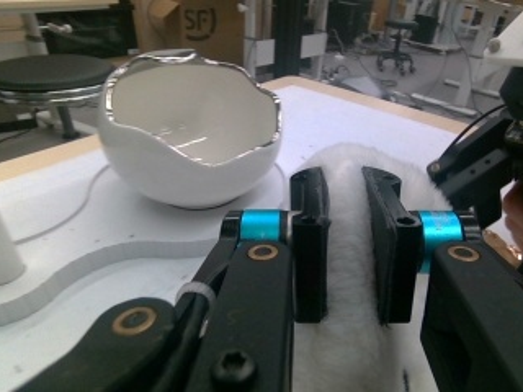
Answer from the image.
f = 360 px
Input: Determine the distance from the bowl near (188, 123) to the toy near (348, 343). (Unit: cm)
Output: approx 28.9 cm
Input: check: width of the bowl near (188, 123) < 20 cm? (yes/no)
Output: Yes
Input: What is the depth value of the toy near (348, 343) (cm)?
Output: Roughly 8.6 cm from the viewpoint.
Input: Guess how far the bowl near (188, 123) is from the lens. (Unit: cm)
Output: 32.7 cm.
